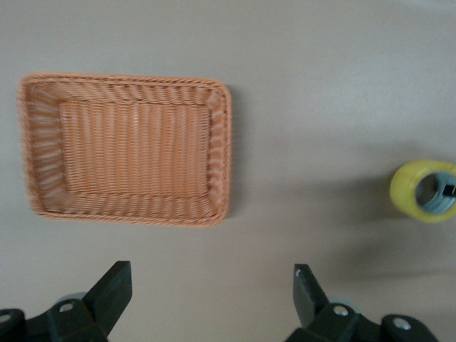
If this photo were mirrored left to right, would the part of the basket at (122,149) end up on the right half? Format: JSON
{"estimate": "yes"}
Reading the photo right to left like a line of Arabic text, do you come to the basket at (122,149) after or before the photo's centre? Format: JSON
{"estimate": "after"}
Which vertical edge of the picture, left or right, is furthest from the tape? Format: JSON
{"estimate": "left"}
